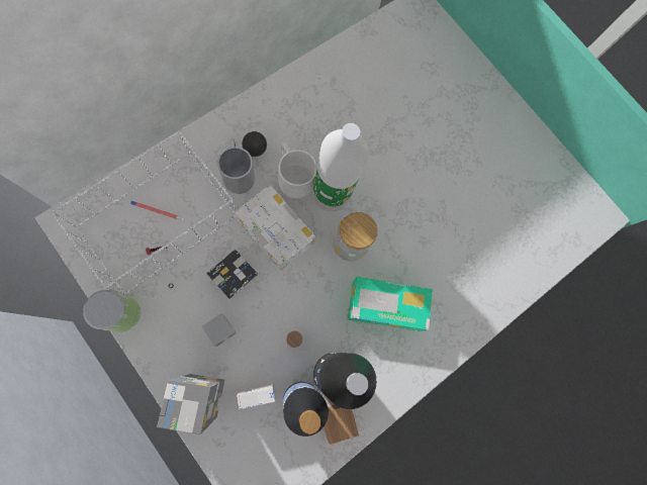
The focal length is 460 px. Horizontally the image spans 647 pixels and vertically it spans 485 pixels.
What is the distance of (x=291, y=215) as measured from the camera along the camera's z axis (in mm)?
983

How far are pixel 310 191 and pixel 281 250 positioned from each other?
0.568 ft

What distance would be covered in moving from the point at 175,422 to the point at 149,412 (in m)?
1.070

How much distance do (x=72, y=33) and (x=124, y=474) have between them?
1.160 m

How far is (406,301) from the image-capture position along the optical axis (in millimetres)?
960

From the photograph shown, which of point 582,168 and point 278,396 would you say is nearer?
point 278,396

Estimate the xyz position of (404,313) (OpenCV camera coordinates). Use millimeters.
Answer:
(169, 148, 954)

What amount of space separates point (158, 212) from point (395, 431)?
1247 mm

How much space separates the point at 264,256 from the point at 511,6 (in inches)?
30.98

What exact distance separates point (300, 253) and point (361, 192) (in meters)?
0.207

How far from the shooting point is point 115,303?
0.860 m

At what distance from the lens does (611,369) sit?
1874 millimetres

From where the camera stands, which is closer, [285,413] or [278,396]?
[285,413]

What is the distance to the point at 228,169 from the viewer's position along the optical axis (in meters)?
1.051

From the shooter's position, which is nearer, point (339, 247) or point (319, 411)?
point (319, 411)

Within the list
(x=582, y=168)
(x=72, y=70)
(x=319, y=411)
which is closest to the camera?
(x=319, y=411)

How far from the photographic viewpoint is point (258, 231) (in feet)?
3.176

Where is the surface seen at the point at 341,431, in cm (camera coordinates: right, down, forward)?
(3.4, 36.7, 89.2)

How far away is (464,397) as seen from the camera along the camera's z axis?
179.6 cm

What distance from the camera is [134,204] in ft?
3.313

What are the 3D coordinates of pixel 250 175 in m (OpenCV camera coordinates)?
(-0.156, -0.143, 0.980)

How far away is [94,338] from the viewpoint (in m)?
1.723

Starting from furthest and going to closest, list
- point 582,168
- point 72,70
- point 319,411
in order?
point 582,168, point 72,70, point 319,411
